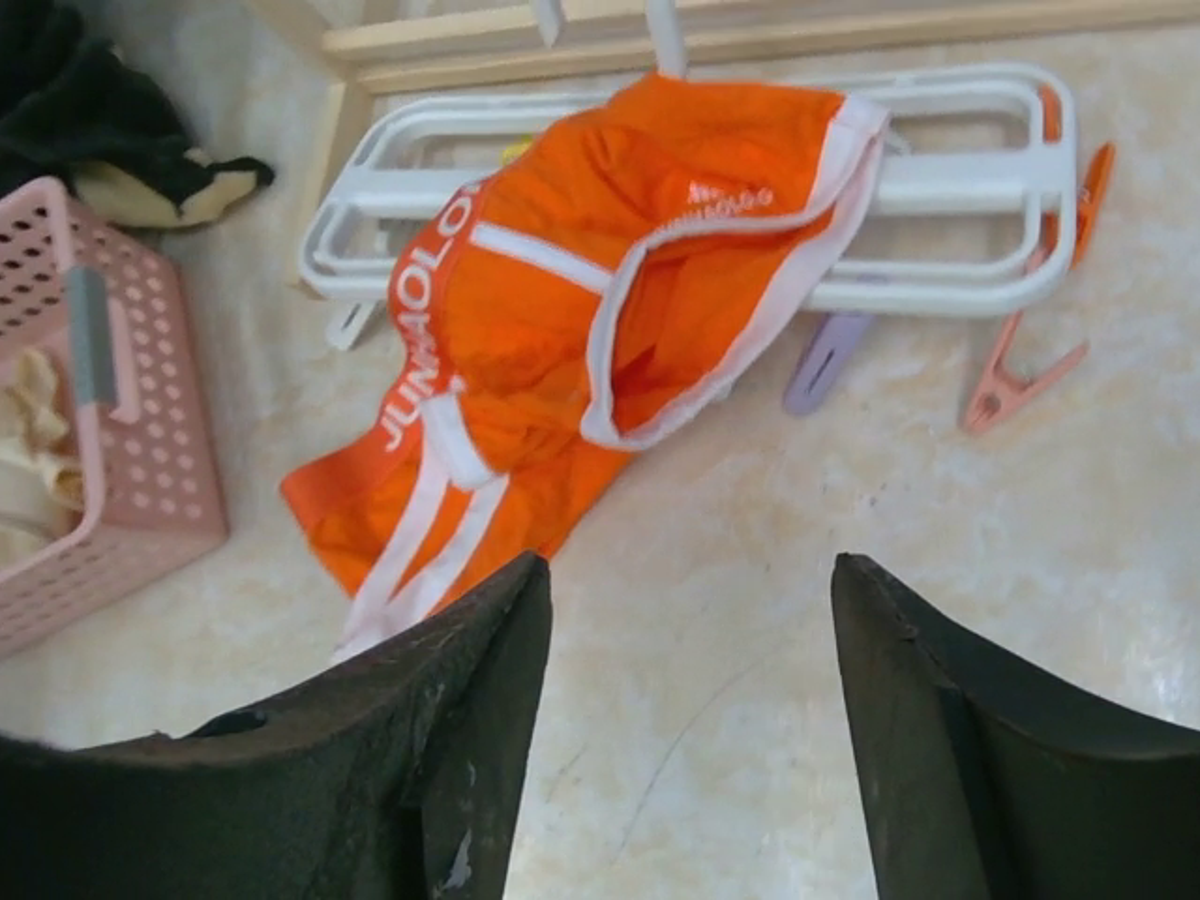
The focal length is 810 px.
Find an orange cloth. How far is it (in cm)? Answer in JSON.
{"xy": [608, 272], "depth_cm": 33.0}
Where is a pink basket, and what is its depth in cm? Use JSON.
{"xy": [40, 280], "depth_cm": 47.4}
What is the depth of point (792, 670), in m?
0.346
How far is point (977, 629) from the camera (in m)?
0.330
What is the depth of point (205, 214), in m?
0.484
